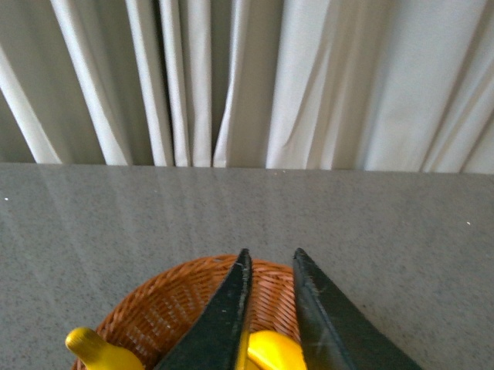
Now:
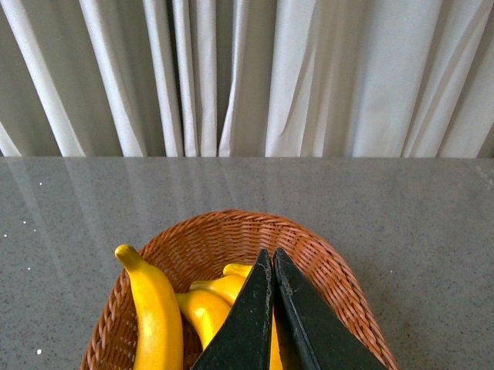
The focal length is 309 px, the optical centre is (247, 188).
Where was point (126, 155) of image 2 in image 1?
[108, 163]
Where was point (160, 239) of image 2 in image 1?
[134, 299]
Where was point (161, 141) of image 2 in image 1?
[149, 148]
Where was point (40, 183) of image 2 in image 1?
[6, 199]
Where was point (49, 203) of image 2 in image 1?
[14, 226]
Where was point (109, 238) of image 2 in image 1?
[80, 277]
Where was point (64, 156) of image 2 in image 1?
[37, 162]
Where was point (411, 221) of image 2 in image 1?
[436, 259]
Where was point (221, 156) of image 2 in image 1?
[216, 166]
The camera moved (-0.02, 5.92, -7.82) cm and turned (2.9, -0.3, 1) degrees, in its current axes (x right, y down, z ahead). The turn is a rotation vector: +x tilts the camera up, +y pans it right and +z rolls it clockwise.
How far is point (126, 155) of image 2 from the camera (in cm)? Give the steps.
In image 1: (108, 163)
Lens distortion: small
Without the rotation = (108, 163) rotated by (-2.9, 0.3, -1) degrees = (110, 181)
Disparity in y = 181 - 155 = 26 px
Pixels from centre = 181 - 188 = -7 px
Depth = (focal length * move down - pixels from centre * move ahead) / disparity = (309 * 5.92 - (-7) * (-7.82)) / 26 = (1829.28 - 54.74) / 26 = 1774.54 / 26 = 68.3 cm
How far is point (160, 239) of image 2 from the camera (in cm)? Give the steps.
In image 1: (134, 299)
Lens distortion: small
Without the rotation = (134, 299) rotated by (-2.9, 0.3, -1) degrees = (136, 319)
Disparity in y = 319 - 239 = 80 px
Pixels from centre = 319 - 188 = 131 px
Depth = (focal length * move down - pixels from centre * move ahead) / disparity = (309 * 5.92 - 131 * (-7.82)) / 80 = (1829.28 - (-1024.42)) / 80 = 2853.7 / 80 = 35.7 cm
